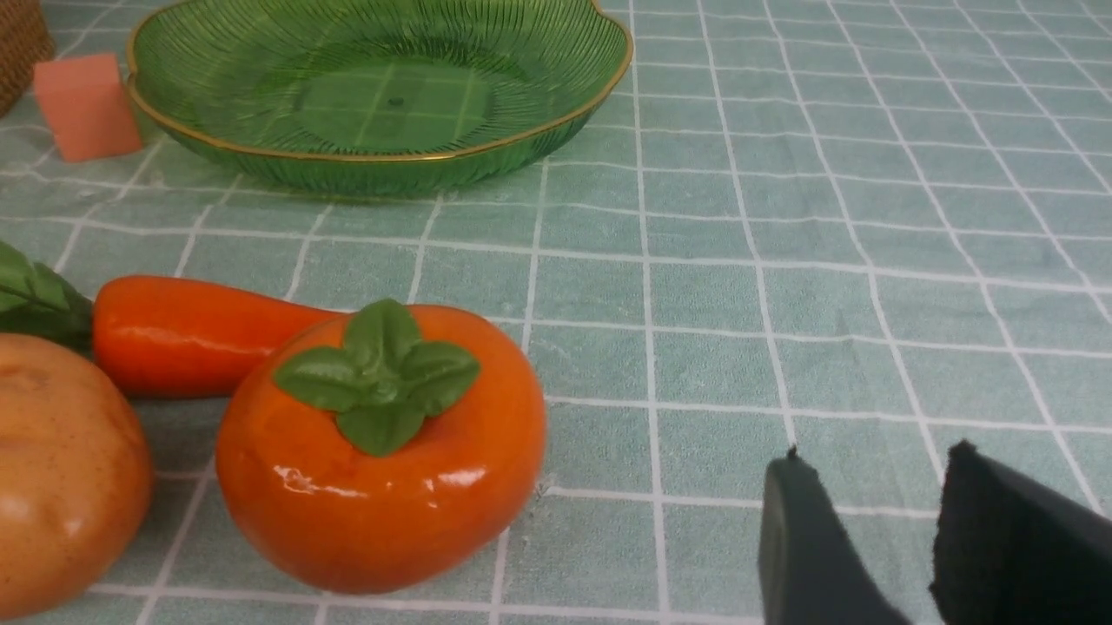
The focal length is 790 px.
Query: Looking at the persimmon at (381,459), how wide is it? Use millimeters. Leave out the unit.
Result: 88
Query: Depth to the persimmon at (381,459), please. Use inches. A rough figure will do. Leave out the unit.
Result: 8
